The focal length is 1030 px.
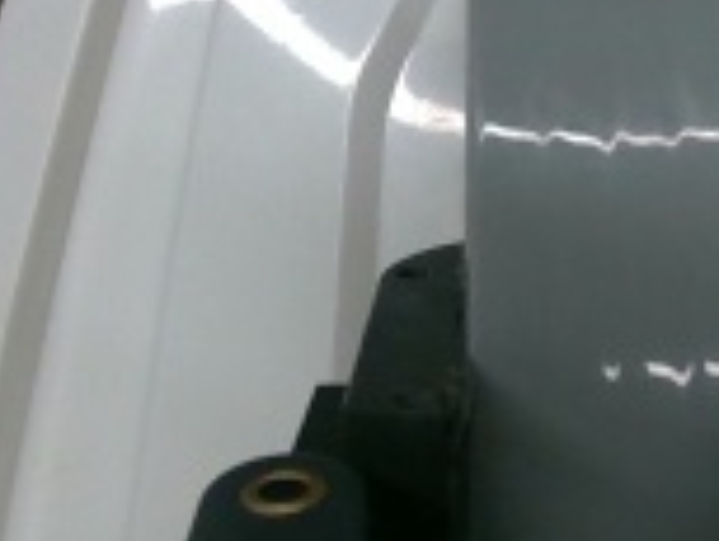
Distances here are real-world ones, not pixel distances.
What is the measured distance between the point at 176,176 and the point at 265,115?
0.053 ft

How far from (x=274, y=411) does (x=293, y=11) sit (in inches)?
3.01

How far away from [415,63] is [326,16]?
0.020m

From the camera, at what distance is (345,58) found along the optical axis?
161mm

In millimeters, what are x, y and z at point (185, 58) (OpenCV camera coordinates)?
(-27, -34, 170)

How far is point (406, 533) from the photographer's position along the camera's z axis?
0.074m

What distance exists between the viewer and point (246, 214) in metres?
0.144

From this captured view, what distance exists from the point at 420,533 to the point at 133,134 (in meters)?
0.106

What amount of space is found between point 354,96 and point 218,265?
1.39 inches

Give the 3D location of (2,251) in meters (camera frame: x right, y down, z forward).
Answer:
(-0.046, -0.003, 0.142)

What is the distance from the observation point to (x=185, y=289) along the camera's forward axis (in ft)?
0.450

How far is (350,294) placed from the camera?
127 mm

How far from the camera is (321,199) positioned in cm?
14.1

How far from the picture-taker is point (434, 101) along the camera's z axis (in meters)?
0.149

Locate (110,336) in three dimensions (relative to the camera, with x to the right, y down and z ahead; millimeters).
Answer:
(-31, 8, 136)

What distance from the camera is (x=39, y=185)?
0.150 m

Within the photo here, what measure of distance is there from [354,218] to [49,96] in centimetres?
5.7

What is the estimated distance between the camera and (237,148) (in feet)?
0.505
